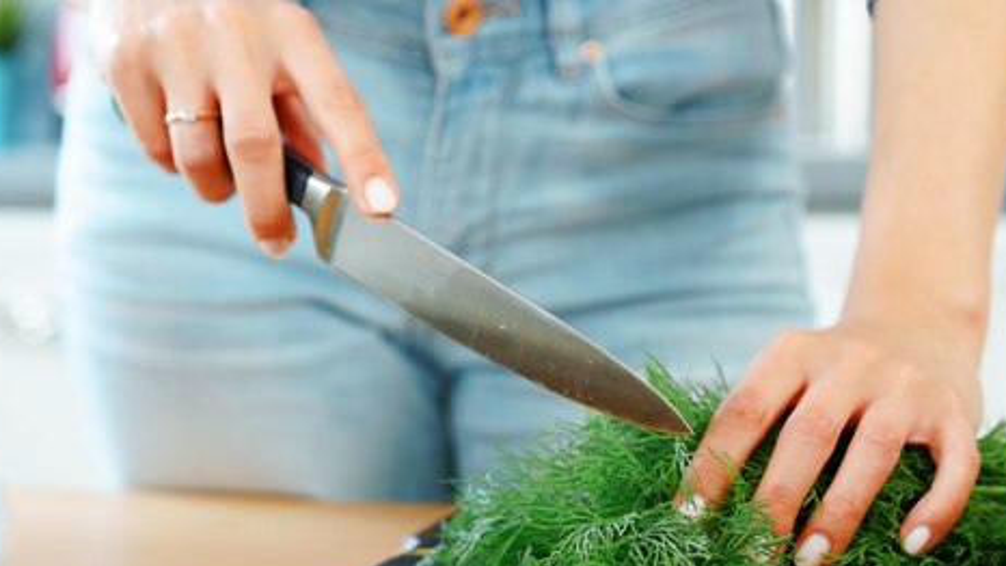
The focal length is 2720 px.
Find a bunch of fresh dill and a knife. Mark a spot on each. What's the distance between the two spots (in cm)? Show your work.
Bunch of fresh dill: at (728, 554), depth: about 112.1 cm
Knife: at (471, 303), depth: about 121.6 cm
Gap across the image: about 15.3 cm
Depth gap = 121.6 - 112.1 = 9.5 cm
Total distance = sqrt(gap across the image^2 + depth gap^2) = sqrt(15.3^2 + 9.5^2) = 18.0 cm
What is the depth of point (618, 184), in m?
1.667
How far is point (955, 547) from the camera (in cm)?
119.4
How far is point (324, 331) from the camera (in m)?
1.625
